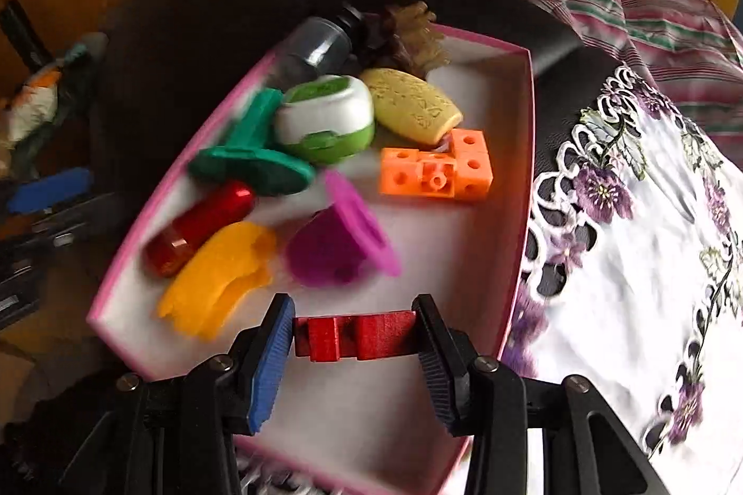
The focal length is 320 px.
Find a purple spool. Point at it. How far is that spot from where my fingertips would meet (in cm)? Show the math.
Where the fingertips would meet: at (354, 303), depth ≈ 12.9 cm
Purple spool: at (343, 239), depth ≈ 12.7 cm
Forward = object depth - fingertip depth = 12.7 - 12.9 = -0.2 cm
Right of the fingertips ≈ -0.4 cm
Down from the fingertips ≈ -2.7 cm
Total distance = sqrt(forward^2 + right^2 + down^2) = sqrt((-0.2)^2 + (-0.4)^2 + (-2.7)^2) = 2.7 cm
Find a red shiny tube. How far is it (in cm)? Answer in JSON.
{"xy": [198, 228], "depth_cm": 15.4}
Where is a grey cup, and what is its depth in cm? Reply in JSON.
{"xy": [320, 44], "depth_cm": 19.8}
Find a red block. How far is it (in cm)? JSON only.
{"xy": [357, 336], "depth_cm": 10.3}
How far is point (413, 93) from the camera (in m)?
0.185
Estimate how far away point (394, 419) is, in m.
0.126
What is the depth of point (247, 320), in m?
0.152
